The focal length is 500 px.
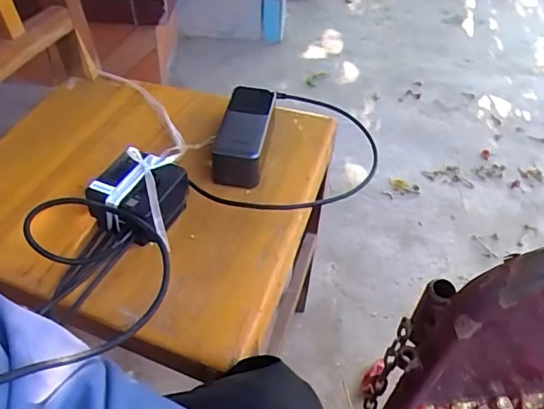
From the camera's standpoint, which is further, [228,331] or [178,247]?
[178,247]

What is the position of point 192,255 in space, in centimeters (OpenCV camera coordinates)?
(-8.2, 5.3, 51.0)

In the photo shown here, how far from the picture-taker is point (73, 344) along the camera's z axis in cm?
35.6

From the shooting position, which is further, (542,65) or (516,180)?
(542,65)

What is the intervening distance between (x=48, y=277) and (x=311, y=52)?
1.325m

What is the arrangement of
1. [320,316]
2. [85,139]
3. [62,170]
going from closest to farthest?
[62,170], [85,139], [320,316]

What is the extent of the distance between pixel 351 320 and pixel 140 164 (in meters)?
0.570

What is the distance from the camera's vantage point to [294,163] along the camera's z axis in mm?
604

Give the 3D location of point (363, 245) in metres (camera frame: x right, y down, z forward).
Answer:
(0.198, 0.087, 1.067)

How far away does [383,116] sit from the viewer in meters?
1.385

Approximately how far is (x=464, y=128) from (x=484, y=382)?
1071mm

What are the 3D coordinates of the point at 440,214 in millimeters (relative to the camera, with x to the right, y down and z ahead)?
(380, 23, 1122)

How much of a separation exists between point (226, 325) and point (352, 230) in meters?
0.684

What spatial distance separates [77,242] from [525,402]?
44.5 centimetres

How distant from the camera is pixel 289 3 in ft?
5.655

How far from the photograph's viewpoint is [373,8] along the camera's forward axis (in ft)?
5.823

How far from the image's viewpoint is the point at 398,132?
4.369ft

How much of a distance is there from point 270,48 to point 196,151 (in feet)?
3.749

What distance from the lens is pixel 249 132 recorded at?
560 millimetres

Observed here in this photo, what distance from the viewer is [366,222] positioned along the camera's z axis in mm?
1110

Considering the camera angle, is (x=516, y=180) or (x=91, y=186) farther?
(x=516, y=180)

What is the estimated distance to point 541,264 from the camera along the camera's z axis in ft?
0.830

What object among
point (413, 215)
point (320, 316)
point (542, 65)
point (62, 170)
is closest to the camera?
point (62, 170)
